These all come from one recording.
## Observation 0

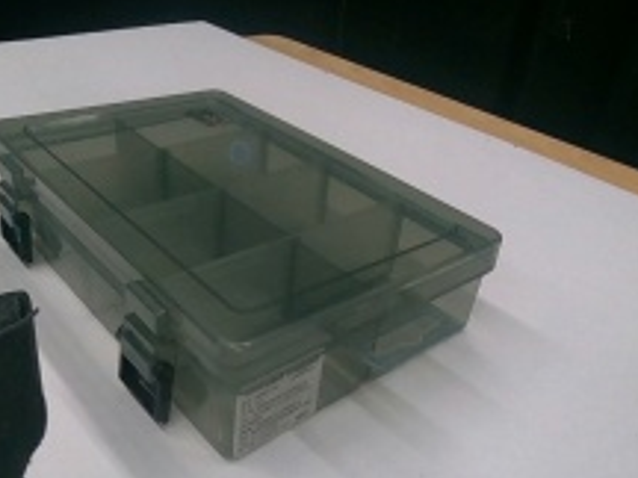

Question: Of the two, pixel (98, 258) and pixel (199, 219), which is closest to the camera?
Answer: Pixel (98, 258)

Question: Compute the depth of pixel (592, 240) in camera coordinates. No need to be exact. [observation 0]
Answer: 363 millimetres

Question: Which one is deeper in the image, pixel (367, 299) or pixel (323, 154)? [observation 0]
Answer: Pixel (323, 154)

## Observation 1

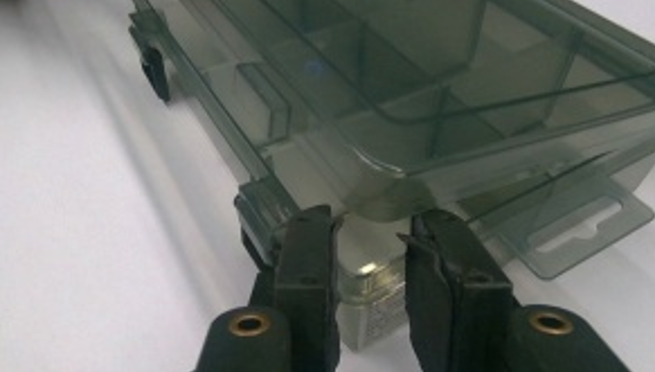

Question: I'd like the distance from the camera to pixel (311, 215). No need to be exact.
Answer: 93 millimetres

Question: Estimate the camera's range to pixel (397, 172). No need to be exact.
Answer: 92 millimetres

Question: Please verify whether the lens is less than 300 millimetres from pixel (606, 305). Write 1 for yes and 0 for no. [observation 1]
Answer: 1

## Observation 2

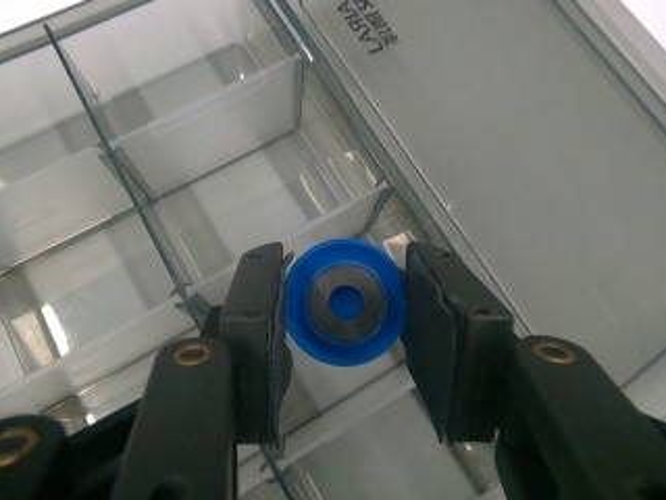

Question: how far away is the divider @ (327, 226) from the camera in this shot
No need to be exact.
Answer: 130 millimetres

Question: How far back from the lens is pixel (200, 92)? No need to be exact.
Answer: 175 millimetres

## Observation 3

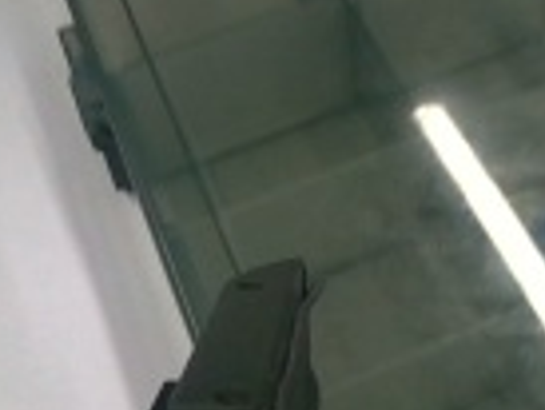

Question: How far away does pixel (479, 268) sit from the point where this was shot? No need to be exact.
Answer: 221 millimetres

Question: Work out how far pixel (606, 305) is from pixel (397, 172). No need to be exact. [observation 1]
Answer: 102 millimetres

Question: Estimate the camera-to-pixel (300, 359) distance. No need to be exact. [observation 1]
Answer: 70 millimetres

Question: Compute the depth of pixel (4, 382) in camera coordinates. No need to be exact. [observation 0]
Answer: 73 millimetres

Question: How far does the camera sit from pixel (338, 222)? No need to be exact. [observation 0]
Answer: 262 millimetres

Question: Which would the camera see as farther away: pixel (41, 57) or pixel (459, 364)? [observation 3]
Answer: Pixel (41, 57)

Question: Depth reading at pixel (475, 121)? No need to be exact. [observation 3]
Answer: 247 millimetres

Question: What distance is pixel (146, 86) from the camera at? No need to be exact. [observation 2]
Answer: 173 millimetres

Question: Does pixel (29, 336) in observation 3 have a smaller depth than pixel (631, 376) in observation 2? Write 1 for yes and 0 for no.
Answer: 0

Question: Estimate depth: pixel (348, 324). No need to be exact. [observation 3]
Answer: 219 millimetres

